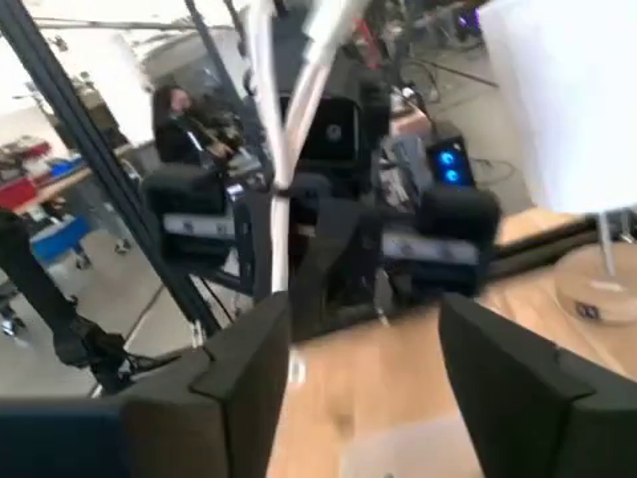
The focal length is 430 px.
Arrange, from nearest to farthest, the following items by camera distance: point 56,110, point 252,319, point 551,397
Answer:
point 551,397
point 252,319
point 56,110

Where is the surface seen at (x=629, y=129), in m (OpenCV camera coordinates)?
(0.318, -0.112, 0.429)

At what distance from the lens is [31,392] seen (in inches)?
117.96

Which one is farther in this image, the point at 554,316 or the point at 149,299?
the point at 149,299

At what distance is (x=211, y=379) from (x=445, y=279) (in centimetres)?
19.0

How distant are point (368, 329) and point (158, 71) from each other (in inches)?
171.57

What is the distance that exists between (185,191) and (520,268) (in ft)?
2.016

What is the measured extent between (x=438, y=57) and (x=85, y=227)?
4586 millimetres

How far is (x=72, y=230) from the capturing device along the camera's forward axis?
4711 millimetres

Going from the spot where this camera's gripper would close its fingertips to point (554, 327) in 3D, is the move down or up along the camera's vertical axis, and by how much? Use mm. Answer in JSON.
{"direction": "down", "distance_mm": 102}

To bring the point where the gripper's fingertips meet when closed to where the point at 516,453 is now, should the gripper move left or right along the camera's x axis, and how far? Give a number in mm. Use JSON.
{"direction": "right", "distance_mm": 20}

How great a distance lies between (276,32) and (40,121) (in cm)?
551.3

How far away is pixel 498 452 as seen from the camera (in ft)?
0.254

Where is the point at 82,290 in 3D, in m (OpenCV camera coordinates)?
(-2.456, 0.534, 4.539)

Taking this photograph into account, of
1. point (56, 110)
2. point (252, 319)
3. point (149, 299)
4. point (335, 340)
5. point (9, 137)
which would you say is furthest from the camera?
point (9, 137)

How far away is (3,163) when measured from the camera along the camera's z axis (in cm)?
457.8

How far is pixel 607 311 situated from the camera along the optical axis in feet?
1.760

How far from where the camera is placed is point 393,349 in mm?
668

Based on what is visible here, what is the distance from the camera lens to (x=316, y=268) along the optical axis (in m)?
0.194

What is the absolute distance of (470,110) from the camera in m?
4.150

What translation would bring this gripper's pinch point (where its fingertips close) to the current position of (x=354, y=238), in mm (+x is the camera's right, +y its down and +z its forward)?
(5, -18, 106)

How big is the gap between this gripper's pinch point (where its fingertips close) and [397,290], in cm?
65.4

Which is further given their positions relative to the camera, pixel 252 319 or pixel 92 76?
pixel 92 76

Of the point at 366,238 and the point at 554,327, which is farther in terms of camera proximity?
the point at 554,327

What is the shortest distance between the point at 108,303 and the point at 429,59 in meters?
4.496

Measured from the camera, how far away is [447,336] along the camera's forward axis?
0.325 ft

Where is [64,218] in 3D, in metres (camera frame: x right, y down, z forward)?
(-2.749, -0.222, 4.707)
